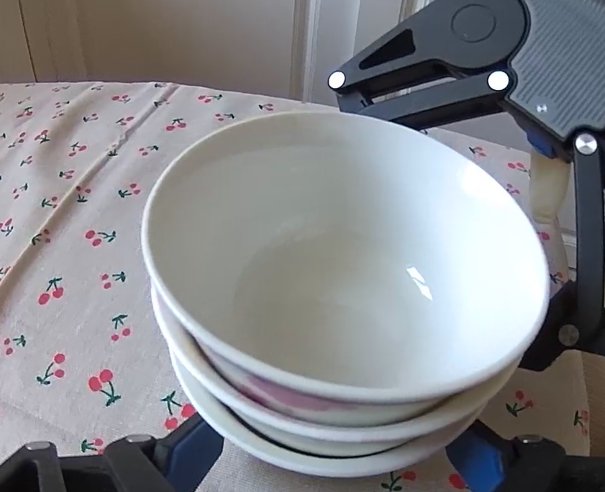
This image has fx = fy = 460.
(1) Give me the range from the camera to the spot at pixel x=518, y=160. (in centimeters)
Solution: Roughly 30.0 centimeters from the viewpoint.
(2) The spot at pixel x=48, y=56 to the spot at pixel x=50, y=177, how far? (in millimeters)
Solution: My estimate is 685 millimeters.
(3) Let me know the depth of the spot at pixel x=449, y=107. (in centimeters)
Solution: Its depth is about 15.8 centimeters.
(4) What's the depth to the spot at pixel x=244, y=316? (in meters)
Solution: Roughly 0.141 meters from the viewpoint.
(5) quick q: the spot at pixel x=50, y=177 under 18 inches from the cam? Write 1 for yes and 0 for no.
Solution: 1
